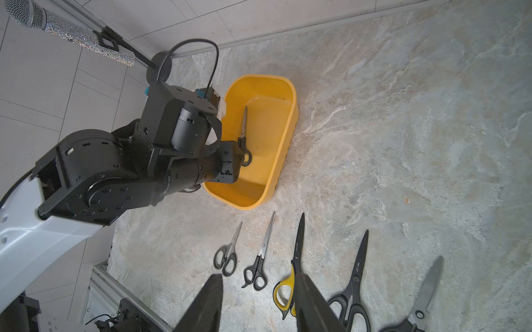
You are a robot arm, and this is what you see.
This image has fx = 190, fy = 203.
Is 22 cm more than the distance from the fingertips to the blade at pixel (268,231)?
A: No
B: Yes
A
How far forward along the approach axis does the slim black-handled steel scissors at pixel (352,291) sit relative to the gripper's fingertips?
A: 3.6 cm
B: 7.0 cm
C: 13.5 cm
C
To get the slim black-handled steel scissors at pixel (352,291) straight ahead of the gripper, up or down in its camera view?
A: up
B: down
B
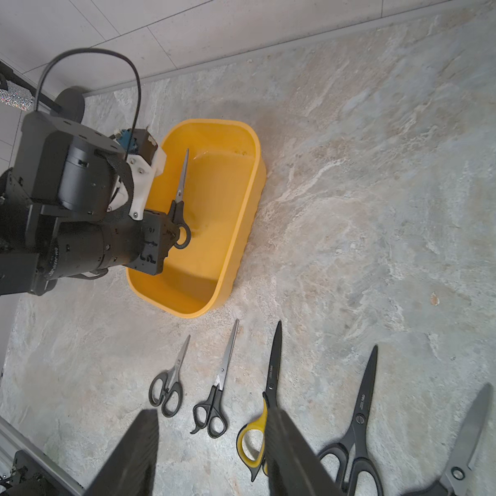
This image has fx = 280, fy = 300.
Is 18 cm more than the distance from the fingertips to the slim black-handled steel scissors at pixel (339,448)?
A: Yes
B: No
B
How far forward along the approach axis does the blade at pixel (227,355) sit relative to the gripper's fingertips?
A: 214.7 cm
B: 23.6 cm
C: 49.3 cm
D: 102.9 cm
B
